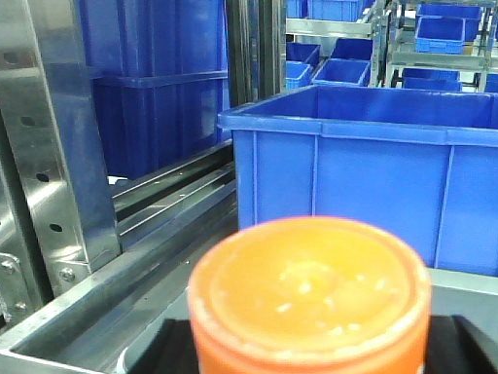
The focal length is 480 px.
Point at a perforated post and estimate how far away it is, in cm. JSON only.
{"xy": [45, 146], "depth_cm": 41.0}
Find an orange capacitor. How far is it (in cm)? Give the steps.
Pixel: (309, 322)
Opposite edges: (195, 342), (426, 342)
Apparent size = 426 - 195 = 231 px
Physical size: about 4.1 cm
Distance = focal length * physical size / apparent size = 480 * 4.1 / 231 = 8.5 cm
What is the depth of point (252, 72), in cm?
98.3
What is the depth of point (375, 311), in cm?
8.4
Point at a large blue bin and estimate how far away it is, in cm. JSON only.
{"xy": [395, 166], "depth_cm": 49.4}
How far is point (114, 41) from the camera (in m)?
0.76
